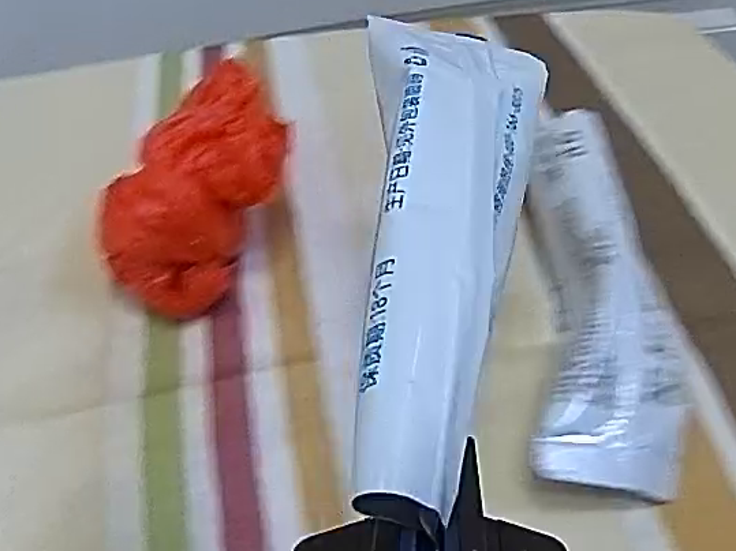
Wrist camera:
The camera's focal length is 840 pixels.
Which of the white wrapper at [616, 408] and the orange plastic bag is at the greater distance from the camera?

The orange plastic bag

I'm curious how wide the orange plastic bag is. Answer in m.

0.041 metres

